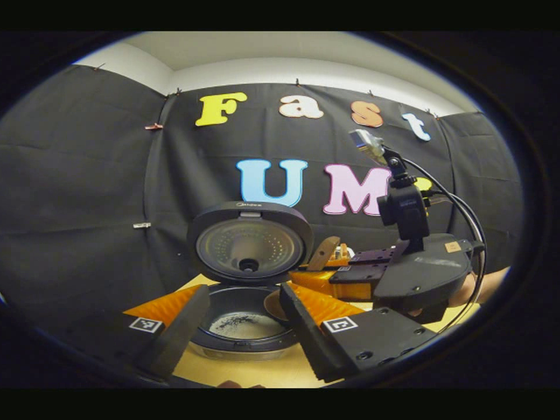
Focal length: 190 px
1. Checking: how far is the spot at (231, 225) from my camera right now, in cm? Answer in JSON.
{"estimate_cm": 31.6}
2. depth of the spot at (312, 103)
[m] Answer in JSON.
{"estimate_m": 0.862}
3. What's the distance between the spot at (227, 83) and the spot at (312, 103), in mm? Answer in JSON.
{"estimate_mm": 555}
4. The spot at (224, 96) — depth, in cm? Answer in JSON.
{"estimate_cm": 86.8}
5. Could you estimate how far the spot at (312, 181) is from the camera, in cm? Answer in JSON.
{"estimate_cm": 89.6}
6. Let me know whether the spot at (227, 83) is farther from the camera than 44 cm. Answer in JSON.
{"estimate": true}
